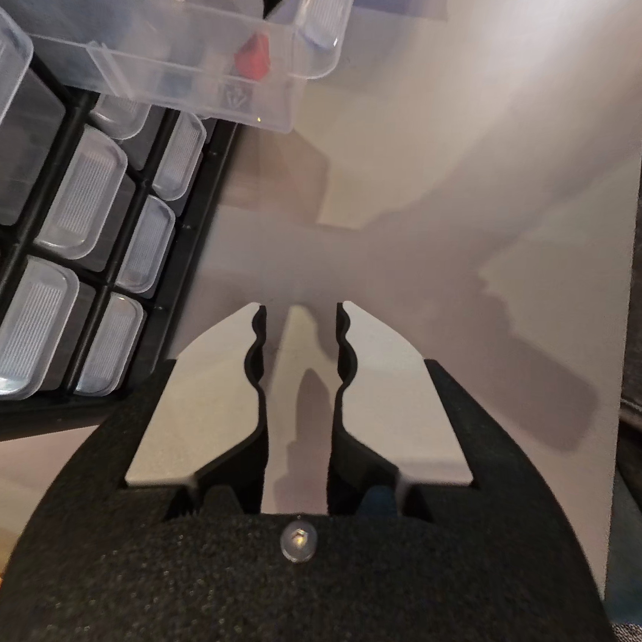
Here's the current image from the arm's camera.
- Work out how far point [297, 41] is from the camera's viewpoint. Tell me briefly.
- Maybe 8.8 cm.
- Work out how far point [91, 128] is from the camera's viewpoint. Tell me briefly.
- Maybe 12.6 cm.
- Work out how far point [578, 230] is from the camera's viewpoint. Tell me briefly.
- Maybe 22.7 cm.
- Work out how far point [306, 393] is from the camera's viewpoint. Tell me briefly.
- Maybe 20.5 cm.
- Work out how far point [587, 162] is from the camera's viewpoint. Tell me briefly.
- Maybe 23.8 cm.
